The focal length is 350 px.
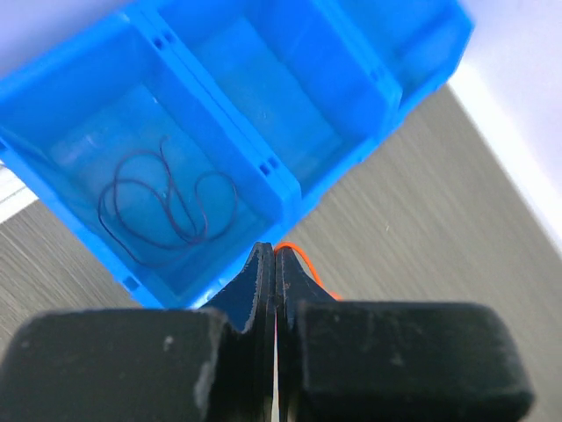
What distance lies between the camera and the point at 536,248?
54.1 centimetres

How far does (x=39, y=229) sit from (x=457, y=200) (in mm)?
523

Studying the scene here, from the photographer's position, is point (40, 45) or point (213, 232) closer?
point (40, 45)

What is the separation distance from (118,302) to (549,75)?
588mm

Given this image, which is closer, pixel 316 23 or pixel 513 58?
pixel 316 23

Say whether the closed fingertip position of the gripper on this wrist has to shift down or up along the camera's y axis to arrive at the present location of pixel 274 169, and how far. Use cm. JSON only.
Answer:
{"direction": "up", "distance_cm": 5.6}

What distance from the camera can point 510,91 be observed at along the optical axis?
1.601 feet

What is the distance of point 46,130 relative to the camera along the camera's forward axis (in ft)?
1.040

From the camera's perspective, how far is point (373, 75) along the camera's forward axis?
1.119 ft

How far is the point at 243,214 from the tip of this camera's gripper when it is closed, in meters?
0.253

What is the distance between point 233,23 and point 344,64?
15.4 cm

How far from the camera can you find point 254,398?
6.8 cm

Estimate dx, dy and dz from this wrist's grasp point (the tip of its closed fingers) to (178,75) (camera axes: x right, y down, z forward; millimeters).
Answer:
(-81, -131, 132)

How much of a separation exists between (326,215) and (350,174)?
6.5 centimetres

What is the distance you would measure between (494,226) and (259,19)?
443mm

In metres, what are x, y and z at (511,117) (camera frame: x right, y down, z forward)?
(0.344, -0.143, 0.511)

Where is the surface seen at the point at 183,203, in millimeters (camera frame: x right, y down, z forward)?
(-108, -10, 379)

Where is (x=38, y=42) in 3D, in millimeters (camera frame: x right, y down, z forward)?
(-192, -134, 268)

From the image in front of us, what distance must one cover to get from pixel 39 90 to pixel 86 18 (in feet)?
0.240

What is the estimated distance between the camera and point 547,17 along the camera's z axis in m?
0.404

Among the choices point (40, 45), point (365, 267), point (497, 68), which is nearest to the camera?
point (40, 45)

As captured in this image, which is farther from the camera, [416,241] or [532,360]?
[532,360]

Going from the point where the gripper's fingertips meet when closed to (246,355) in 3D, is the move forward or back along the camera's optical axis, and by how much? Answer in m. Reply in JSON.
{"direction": "back", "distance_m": 0.102}

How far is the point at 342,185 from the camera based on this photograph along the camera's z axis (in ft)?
1.460

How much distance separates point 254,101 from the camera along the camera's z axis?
416 millimetres

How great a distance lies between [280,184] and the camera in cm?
30.0

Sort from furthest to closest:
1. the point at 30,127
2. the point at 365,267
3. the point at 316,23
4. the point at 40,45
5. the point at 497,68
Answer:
1. the point at 497,68
2. the point at 365,267
3. the point at 316,23
4. the point at 30,127
5. the point at 40,45
